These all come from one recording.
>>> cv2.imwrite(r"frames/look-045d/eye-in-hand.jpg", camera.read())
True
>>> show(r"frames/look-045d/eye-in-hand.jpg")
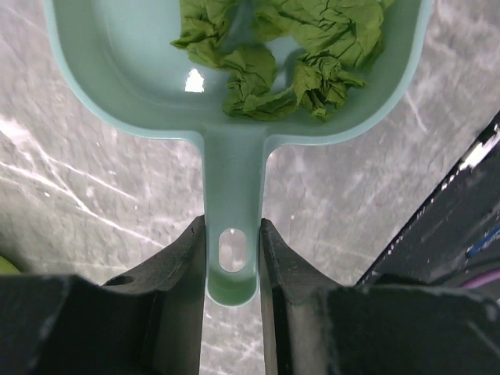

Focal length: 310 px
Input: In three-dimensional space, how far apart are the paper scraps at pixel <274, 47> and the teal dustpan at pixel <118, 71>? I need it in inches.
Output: The paper scraps at pixel <274, 47> and the teal dustpan at pixel <118, 71> sit about 2.8 inches from each other.
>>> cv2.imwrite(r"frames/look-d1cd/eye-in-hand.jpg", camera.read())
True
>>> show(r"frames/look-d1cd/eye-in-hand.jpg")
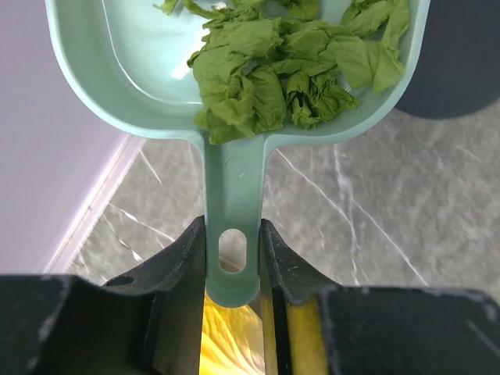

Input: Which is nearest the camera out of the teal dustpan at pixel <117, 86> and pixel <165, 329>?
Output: Between the teal dustpan at pixel <117, 86> and pixel <165, 329>, the one that comes first in depth is pixel <165, 329>.
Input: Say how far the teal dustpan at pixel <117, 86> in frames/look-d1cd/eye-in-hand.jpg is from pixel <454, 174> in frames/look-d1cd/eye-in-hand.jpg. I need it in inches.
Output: Pixel <454, 174> in frames/look-d1cd/eye-in-hand.jpg lies at a distance from the teal dustpan at pixel <117, 86> in frames/look-d1cd/eye-in-hand.jpg of about 13.4 inches.
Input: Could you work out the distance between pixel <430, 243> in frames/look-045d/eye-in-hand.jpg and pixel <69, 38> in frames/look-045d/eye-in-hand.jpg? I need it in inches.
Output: A string stretched from pixel <430, 243> in frames/look-045d/eye-in-hand.jpg to pixel <69, 38> in frames/look-045d/eye-in-hand.jpg would measure 10.1 inches.
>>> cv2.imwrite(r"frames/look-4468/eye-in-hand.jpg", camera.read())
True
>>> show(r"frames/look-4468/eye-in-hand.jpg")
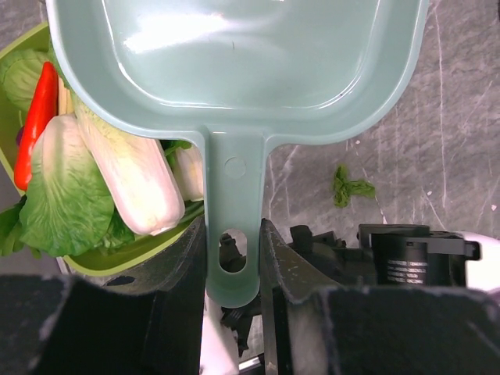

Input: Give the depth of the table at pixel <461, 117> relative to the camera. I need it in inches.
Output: Relative to the camera, the table at pixel <461, 117> sits at a depth of 19.7 inches.
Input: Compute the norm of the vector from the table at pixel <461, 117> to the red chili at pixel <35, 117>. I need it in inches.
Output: The distance from the table at pixel <461, 117> to the red chili at pixel <35, 117> is 25.2 inches.
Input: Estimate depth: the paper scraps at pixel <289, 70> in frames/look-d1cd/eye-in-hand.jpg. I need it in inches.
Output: Seen from the camera, the paper scraps at pixel <289, 70> in frames/look-d1cd/eye-in-hand.jpg lies at a depth of 5.0 inches.
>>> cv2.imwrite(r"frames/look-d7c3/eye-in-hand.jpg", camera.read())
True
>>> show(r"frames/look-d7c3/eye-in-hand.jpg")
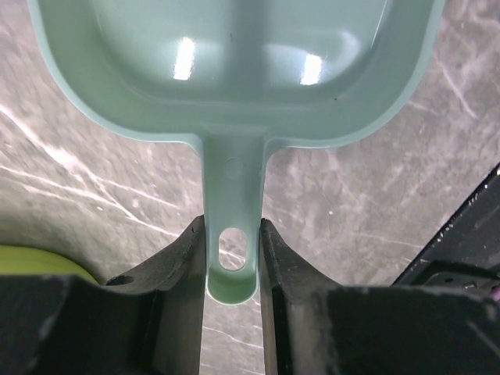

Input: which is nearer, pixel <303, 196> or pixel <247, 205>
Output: Comparing how far pixel <303, 196> and pixel <247, 205> are from the camera, the nearer is pixel <247, 205>.
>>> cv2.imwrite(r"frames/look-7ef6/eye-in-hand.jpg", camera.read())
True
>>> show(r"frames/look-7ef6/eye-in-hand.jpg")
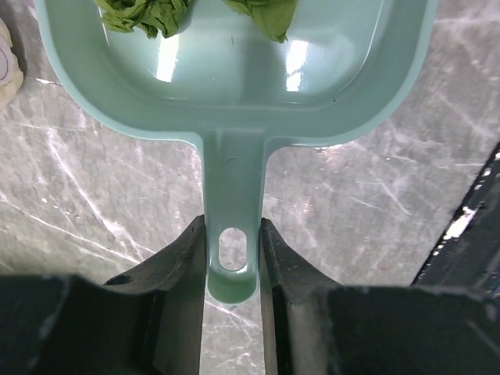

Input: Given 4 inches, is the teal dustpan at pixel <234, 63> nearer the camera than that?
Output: nope
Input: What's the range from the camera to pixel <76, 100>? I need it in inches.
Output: Pixel <76, 100> has a depth from the camera of 4.4 inches.
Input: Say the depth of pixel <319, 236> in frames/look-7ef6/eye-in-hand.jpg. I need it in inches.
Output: By my estimate, pixel <319, 236> in frames/look-7ef6/eye-in-hand.jpg is 9.8 inches from the camera.
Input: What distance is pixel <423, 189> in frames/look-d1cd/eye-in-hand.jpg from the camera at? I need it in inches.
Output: By my estimate, pixel <423, 189> in frames/look-d1cd/eye-in-hand.jpg is 13.2 inches from the camera.
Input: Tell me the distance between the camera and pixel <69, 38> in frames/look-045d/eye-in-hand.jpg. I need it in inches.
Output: Pixel <69, 38> in frames/look-045d/eye-in-hand.jpg has a depth from the camera of 4.5 inches.
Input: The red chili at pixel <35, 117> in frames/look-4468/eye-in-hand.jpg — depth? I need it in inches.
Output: The estimated depth of the red chili at pixel <35, 117> in frames/look-4468/eye-in-hand.jpg from the camera is 15.7 inches.
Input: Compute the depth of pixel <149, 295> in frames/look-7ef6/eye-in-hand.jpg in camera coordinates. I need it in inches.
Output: Measured from the camera, pixel <149, 295> in frames/look-7ef6/eye-in-hand.jpg is 2.4 inches away.
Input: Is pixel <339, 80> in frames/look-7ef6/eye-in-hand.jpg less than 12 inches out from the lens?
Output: yep
